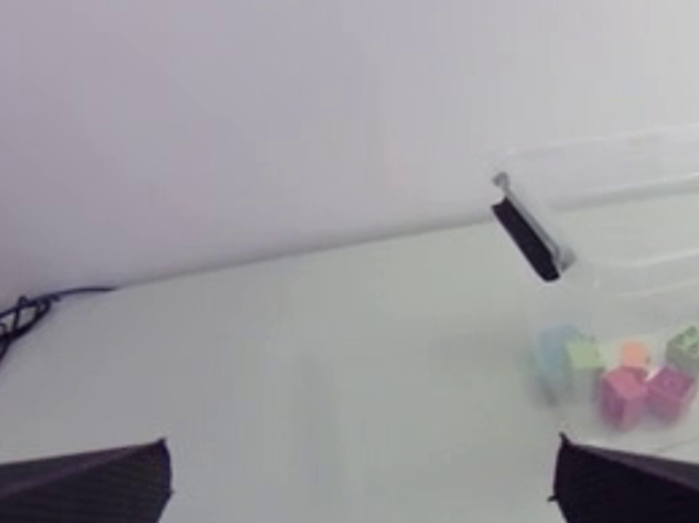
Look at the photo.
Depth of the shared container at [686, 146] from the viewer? 43.4 centimetres
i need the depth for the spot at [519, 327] 53.4 centimetres
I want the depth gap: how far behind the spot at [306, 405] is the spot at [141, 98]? 15.0 centimetres
